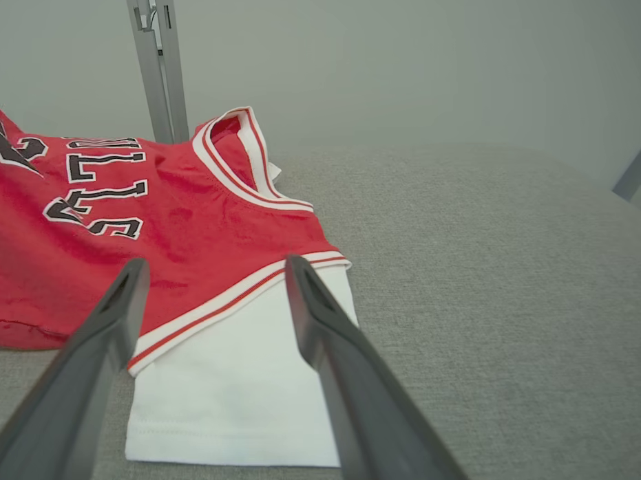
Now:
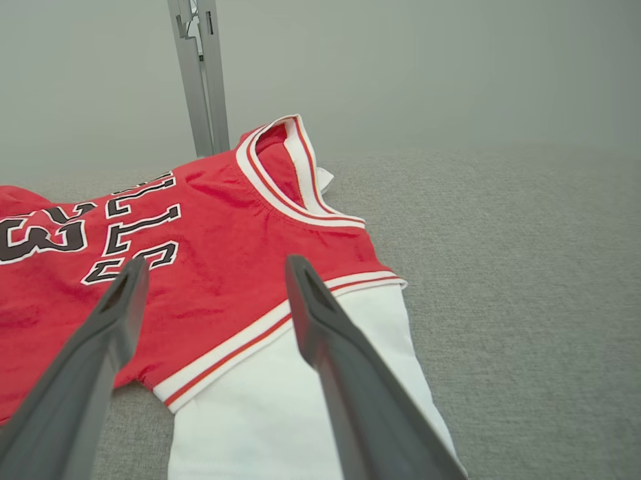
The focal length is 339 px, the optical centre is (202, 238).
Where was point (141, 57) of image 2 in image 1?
[99, 48]
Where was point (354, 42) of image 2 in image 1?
[307, 42]
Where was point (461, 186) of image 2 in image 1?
[392, 180]
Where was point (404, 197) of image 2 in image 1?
[340, 189]
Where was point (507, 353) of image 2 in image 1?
[415, 328]
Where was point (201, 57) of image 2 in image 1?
[160, 51]
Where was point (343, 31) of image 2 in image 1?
[297, 31]
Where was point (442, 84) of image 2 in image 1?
[388, 86]
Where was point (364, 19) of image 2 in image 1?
[316, 21]
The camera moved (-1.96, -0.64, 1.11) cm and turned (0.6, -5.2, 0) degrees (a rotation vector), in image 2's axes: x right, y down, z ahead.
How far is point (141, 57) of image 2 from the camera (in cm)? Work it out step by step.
In image 1: (99, 48)
Lens distortion: small
With the camera's turn undone = (99, 48) rotated by (-0.6, 5.2, 0) degrees = (132, 57)
Parallax in x = 132 - 141 = -9 px, too small to triangulate
Depth by eye ≈ 63.1 cm
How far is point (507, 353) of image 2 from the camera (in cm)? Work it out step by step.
In image 1: (415, 328)
Lens distortion: too large to triangulate
Depth by eye ≈ 18.0 cm
